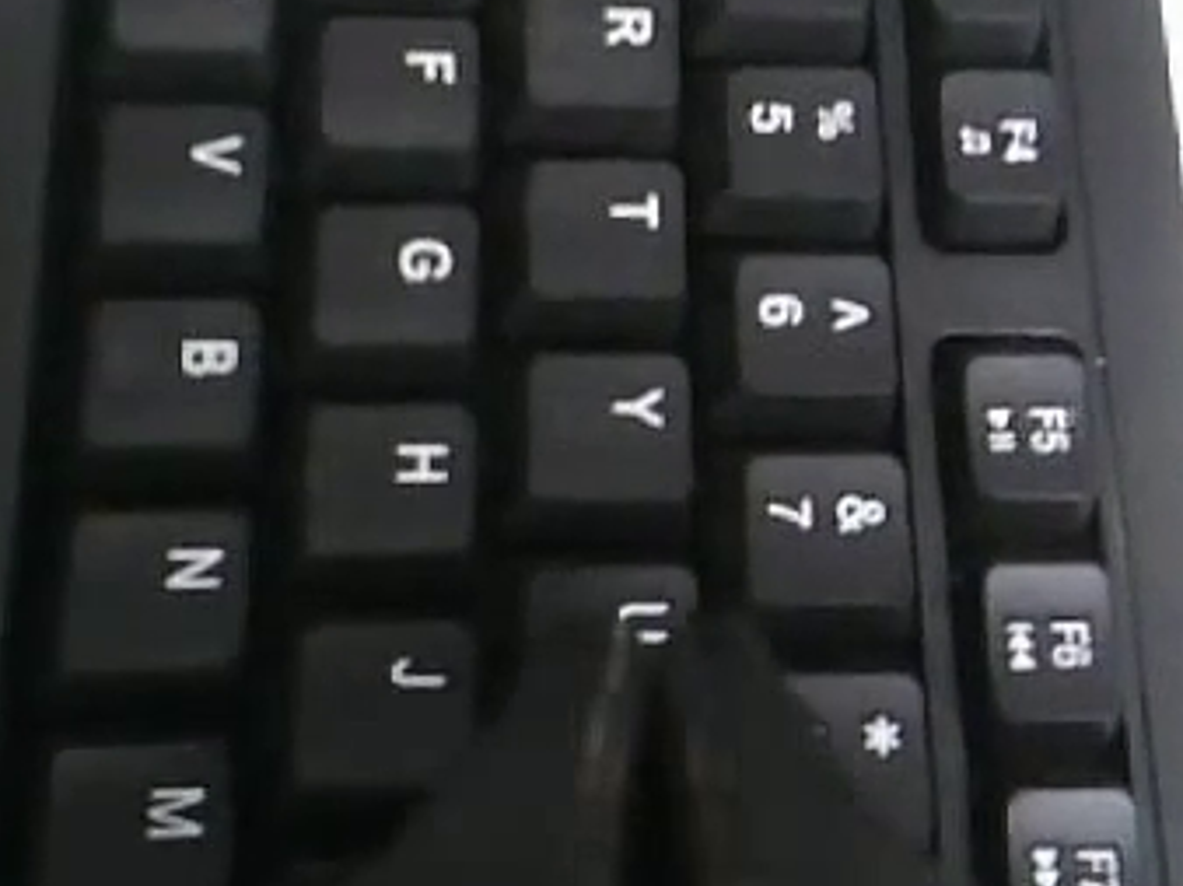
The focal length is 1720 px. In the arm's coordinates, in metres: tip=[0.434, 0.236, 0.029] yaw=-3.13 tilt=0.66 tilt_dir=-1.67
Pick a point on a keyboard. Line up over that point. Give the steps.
Keyboard: pixel (400, 124)
Where the gripper would land: (615, 832)
Offset right in the picture ≈ -0.020 m
Offset up in the picture ≈ 0.062 m
Picture right, in the arm's axes = (cos(yaw), sin(yaw)) = (cos(-3.13), sin(-3.13)) = (-1.000, -0.012)
Picture up, in the arm's axes = (-sin(yaw), cos(yaw)) = (0.012, -1.000)
Move = offset right * picture right + offset up * picture up = -0.020 * (-1.000, -0.012) + 0.062 * (0.012, -1.000) = (0.021, -0.062) m
New position = tip + move = (0.434, 0.236) + (0.021, -0.062) = (0.455, 0.174) m
Distance to move = sqrt(0.021^2 + (-0.062)^2) = 0.065 m
Lined up before moving (within 0.02 m)? 0.065 >= 0.02, so no
